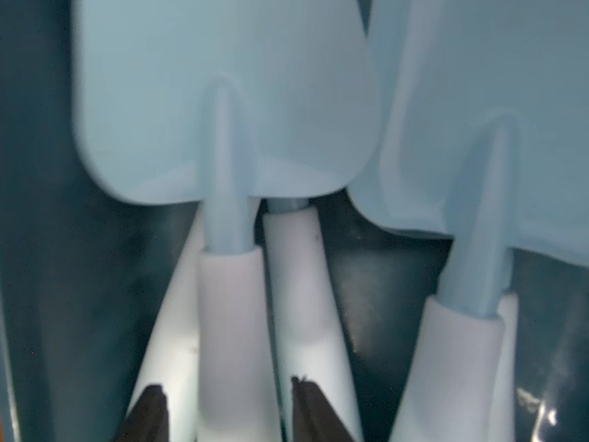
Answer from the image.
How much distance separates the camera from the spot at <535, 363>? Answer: The depth is 14.9 cm.
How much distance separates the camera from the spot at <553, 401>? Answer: The depth is 15.1 cm.
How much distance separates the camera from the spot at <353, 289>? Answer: The depth is 14.0 cm.
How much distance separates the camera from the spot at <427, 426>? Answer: The depth is 10.9 cm.
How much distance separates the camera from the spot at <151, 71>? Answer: The depth is 8.4 cm.
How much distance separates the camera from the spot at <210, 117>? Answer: The depth is 8.8 cm.
